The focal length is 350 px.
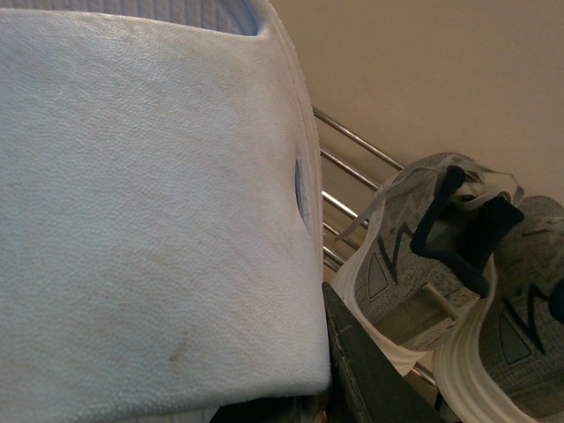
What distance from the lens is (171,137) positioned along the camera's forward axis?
0.060 m

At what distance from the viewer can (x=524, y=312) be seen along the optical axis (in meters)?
0.206

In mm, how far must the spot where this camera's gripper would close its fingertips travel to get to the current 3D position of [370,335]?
114

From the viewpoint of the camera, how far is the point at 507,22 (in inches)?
11.81

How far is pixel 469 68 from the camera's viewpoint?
0.334 meters

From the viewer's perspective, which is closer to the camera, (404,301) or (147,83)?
(147,83)

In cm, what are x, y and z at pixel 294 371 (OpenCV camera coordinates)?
(0.2, 2.7, 6.1)

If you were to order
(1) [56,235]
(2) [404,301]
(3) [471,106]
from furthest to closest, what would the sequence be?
1. (3) [471,106]
2. (2) [404,301]
3. (1) [56,235]

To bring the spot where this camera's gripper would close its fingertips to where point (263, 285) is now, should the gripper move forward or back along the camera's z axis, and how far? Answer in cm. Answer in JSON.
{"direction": "back", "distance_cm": 3.7}

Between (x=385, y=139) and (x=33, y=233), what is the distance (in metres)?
0.408

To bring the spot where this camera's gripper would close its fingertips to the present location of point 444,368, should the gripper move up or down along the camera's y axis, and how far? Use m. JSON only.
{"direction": "down", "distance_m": 0.082}

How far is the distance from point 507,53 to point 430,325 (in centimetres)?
27.5

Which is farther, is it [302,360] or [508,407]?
[508,407]

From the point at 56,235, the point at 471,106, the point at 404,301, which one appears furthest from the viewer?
the point at 471,106

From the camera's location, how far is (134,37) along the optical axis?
0.062 m

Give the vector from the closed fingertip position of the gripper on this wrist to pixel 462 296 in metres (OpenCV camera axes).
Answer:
(0.078, 0.016, 0.066)

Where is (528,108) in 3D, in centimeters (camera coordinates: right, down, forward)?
(23.2, -10.1, 32.8)

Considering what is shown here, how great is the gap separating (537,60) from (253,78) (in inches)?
13.48

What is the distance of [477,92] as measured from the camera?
342 millimetres

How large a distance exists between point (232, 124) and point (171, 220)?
0.072 ft

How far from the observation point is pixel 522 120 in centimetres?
33.5

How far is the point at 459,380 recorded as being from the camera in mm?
226

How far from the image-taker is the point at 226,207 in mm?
61

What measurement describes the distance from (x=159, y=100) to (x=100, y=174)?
1.6 centimetres

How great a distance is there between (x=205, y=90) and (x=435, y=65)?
35.0cm

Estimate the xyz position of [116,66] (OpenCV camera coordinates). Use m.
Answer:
(-0.029, -0.026, 0.060)

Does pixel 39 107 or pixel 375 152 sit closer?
pixel 39 107
